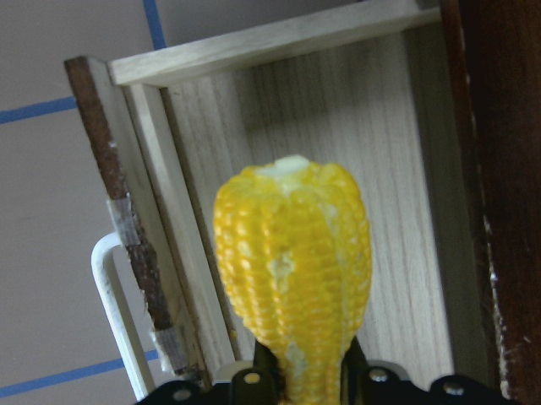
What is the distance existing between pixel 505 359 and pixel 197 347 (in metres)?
0.142

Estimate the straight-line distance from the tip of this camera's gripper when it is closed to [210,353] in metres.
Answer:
0.072

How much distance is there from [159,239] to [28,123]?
8.89 inches

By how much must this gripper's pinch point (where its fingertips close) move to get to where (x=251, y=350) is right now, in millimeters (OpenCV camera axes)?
(-26, 38, 94)

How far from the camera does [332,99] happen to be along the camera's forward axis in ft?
0.740

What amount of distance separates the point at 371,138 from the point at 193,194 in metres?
0.110

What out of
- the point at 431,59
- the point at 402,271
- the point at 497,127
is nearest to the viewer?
the point at 497,127

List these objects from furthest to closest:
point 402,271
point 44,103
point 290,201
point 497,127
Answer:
point 44,103 > point 402,271 > point 497,127 > point 290,201

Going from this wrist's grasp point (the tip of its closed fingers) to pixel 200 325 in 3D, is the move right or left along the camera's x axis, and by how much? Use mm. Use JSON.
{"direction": "left", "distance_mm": 50}

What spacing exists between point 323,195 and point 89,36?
29.2 centimetres

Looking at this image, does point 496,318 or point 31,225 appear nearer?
point 496,318

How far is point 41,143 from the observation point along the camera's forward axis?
1.081ft

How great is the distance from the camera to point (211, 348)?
0.693 feet

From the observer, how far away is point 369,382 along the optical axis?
0.109m

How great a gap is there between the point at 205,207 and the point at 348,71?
0.114 m

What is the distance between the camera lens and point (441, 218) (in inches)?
9.63

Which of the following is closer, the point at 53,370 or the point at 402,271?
the point at 402,271

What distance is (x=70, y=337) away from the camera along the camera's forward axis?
36.3 cm

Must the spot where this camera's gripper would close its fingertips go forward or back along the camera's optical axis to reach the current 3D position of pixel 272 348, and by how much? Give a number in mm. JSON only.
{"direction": "back", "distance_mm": 33}

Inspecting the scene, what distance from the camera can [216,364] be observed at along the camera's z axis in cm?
21.4

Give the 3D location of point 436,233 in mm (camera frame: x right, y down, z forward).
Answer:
(103, 18, 247)

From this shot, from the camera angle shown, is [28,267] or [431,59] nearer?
[431,59]

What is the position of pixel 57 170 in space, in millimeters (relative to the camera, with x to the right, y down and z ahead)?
(-184, -29, 335)

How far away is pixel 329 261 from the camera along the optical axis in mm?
117

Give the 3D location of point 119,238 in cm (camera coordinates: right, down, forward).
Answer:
(-6.3, 1.4, 16.2)

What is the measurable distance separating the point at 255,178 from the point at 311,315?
0.153 feet

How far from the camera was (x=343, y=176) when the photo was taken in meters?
0.127
